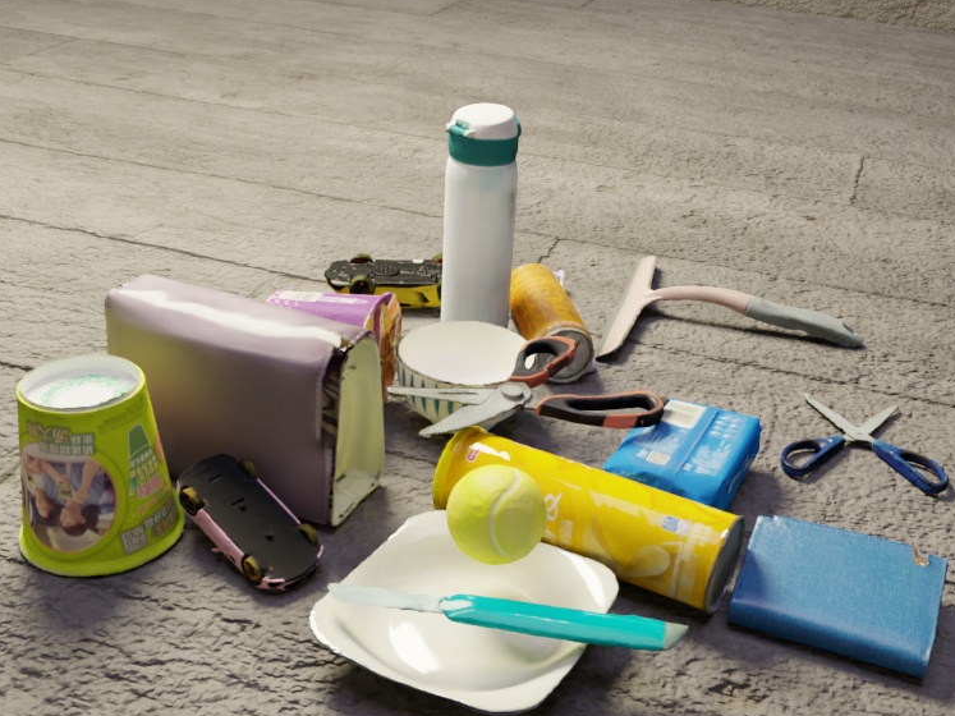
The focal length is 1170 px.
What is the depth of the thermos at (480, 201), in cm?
107.0
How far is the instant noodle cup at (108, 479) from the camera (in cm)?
80.3
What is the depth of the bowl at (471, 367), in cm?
98.0
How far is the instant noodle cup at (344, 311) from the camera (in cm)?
97.1
